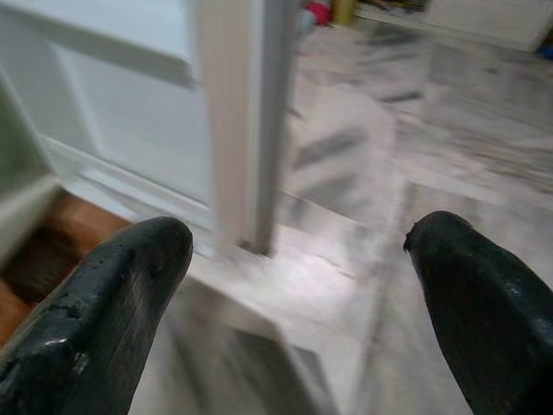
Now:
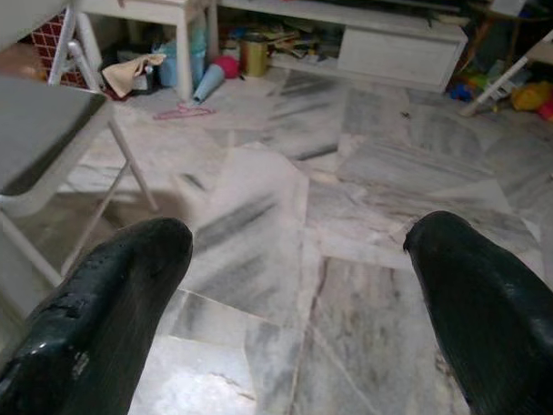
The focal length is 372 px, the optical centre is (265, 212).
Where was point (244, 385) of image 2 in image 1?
[343, 267]
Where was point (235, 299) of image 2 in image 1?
[333, 206]
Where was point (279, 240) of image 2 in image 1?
[370, 165]
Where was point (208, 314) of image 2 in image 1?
[313, 214]
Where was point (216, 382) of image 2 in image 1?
[320, 262]
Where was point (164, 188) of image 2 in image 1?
hidden
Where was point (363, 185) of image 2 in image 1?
[446, 128]
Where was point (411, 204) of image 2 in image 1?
[492, 149]
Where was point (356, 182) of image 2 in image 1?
[439, 125]
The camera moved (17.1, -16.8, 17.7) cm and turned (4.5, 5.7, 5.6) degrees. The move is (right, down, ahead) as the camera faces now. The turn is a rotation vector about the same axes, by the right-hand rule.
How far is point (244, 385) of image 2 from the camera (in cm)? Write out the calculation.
Same point in image 1: (343, 267)
Lens distortion: small
Without the rotation = (343, 267) rotated by (-4.5, -5.7, -5.6) degrees = (312, 290)
Parallax in y = 290 − 385 = -95 px
Pixels from centre = 290 − 212 = 78 px
Depth = (focal length × move down − pixels from centre × move ahead) / parallax = (372 × (-16.8) − 78 × 17.7) / (-95) = (-6249.6 − 1380.6) / (-95) = -7630.2 / (-95) = 80.3 cm
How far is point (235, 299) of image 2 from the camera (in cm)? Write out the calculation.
Same point in image 1: (333, 206)
Lens distortion: small
Without the rotation = (333, 206) rotated by (-4.5, -5.7, -5.6) degrees = (296, 230)
Parallax in y = 230 − 299 = -69 px
Pixels from centre = 230 − 212 = 18 px
Depth = (focal length × move down − pixels from centre × move ahead) / parallax = (372 × (-16.8) − 18 × 17.7) / (-69) = (-6249.6 − 318.6) / (-69) = -6568.2 / (-69) = 95.2 cm
